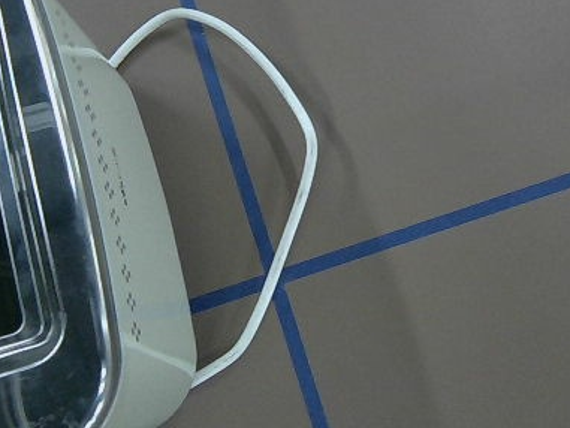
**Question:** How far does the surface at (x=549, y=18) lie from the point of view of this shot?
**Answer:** 47.7 cm

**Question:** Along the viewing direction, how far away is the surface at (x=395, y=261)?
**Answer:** 46.1 cm

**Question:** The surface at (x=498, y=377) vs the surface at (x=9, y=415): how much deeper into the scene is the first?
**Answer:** 13.8 cm

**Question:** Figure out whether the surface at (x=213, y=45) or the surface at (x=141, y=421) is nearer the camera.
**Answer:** the surface at (x=141, y=421)

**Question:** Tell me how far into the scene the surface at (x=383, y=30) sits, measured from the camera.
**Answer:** 49.3 cm

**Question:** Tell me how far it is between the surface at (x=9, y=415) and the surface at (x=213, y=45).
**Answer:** 28.9 cm

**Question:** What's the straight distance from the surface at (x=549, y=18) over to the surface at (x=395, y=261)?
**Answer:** 19.9 cm

